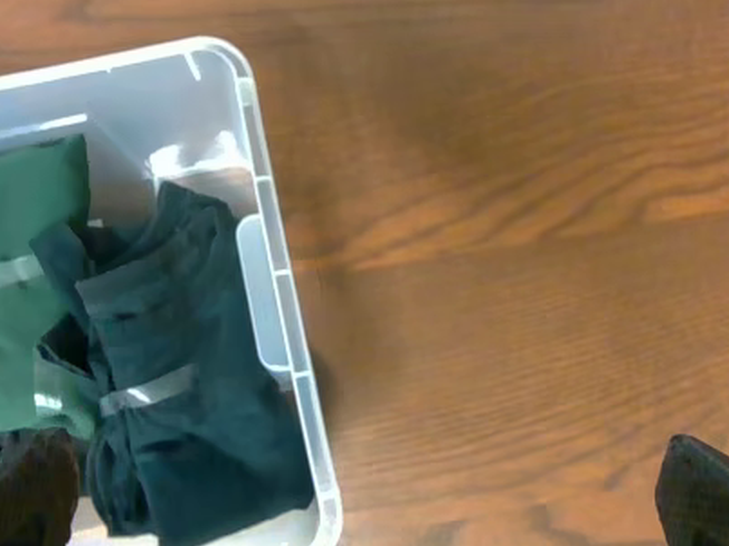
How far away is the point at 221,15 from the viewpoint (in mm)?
469

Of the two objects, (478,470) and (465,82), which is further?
(465,82)

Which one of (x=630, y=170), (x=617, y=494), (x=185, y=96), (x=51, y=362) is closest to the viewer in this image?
(x=51, y=362)

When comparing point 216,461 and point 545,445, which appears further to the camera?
point 545,445

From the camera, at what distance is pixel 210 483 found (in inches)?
12.69

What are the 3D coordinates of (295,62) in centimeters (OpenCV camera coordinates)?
(-5.4, -16.7, 46.3)

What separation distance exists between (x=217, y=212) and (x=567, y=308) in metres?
0.256

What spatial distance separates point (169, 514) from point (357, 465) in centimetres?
13.6

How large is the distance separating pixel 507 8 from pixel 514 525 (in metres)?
0.396

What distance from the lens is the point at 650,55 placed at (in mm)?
469

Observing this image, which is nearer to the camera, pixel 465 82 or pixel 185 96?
pixel 185 96

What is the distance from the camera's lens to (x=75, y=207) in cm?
34.1

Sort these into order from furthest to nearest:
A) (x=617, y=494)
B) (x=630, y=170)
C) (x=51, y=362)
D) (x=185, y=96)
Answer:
(x=630, y=170)
(x=617, y=494)
(x=185, y=96)
(x=51, y=362)

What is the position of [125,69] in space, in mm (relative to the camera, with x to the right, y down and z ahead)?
(-128, -109, 313)

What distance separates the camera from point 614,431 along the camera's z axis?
41.0 centimetres

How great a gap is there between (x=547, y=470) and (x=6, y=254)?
365 millimetres

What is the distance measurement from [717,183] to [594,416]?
0.207m

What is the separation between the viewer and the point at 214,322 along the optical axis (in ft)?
1.184

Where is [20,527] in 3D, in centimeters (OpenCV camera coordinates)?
(-4.9, 3.6, 8.4)

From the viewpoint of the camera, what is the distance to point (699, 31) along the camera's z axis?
47.5cm

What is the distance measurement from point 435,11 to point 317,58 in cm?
10.4

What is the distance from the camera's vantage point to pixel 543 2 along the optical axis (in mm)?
477

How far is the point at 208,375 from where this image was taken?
347mm
